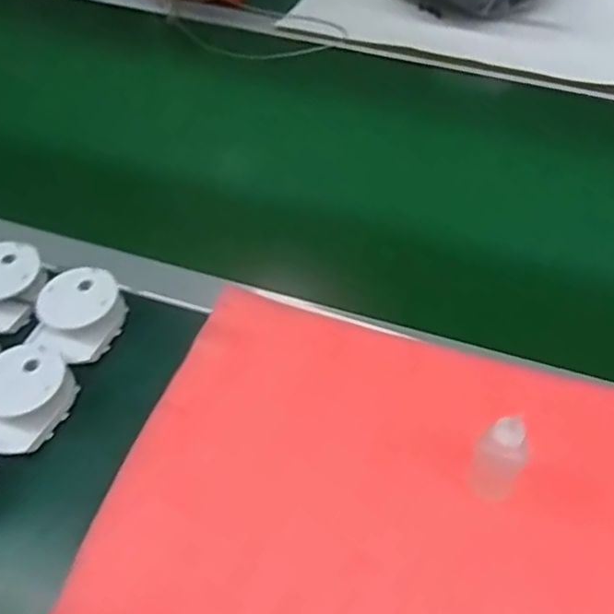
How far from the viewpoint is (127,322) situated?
0.588 m

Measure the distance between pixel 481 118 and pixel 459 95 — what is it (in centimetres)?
6.1

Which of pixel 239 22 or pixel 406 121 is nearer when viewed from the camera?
pixel 239 22

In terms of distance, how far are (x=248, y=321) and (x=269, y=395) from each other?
0.228 feet

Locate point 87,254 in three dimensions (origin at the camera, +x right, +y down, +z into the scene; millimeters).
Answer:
(-207, -48, 654)

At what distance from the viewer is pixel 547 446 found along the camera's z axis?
17.28 inches

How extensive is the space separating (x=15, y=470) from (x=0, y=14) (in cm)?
82.3

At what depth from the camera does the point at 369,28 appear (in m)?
0.936

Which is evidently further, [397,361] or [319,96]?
[319,96]

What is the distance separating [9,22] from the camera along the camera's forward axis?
107.1cm

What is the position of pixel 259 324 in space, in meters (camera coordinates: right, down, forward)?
(-0.036, 0.016, 0.538)

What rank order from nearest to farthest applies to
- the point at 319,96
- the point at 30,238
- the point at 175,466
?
the point at 175,466 < the point at 30,238 < the point at 319,96

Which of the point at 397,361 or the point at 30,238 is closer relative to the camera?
the point at 397,361

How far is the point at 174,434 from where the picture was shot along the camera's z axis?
495 mm

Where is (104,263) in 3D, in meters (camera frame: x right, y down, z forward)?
(-0.194, -0.041, 0.663)

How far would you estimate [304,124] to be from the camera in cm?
113.9

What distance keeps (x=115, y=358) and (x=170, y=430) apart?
110mm

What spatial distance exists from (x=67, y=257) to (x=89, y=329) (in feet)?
0.415

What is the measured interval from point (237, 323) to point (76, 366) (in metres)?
0.138

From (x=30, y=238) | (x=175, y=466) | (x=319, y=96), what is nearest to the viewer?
(x=175, y=466)

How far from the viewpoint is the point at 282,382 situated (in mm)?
515

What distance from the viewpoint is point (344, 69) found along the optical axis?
105.8 centimetres

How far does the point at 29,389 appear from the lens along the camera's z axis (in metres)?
0.517
